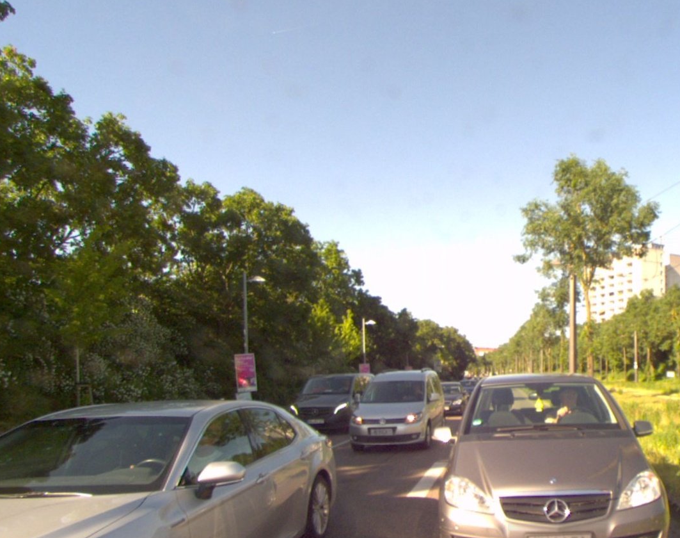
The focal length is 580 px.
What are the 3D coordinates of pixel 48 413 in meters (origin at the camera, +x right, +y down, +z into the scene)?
(-8.80, 4.71, 20.73)

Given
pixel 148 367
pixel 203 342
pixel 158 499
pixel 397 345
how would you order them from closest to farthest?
pixel 158 499 < pixel 148 367 < pixel 203 342 < pixel 397 345

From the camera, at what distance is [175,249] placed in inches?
1400

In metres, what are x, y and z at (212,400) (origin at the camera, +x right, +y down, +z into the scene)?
(-5.90, 6.50, 30.23)

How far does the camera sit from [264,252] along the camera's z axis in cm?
3069

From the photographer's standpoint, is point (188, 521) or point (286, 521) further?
point (286, 521)

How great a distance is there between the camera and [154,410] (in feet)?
76.7

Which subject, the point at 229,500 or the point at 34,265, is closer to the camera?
the point at 229,500

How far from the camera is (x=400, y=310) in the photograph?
63495 millimetres

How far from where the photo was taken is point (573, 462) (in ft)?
13.2

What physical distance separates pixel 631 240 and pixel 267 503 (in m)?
15.0

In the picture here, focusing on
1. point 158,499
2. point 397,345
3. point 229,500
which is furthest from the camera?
point 397,345

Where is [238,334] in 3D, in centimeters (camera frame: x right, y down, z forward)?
(-479, 344, 3225)

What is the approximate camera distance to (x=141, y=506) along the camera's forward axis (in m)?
3.93

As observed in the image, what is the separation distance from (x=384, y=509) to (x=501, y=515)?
3805 mm

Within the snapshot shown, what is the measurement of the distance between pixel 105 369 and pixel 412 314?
5525 cm

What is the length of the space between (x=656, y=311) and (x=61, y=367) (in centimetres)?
4864

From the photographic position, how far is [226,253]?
3118 cm

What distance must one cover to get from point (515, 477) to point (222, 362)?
28.1 m

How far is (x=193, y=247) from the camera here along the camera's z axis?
96.6 feet

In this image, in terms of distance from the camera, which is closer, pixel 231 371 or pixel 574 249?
pixel 574 249

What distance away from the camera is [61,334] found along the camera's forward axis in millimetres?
20107

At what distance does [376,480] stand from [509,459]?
5.68 metres
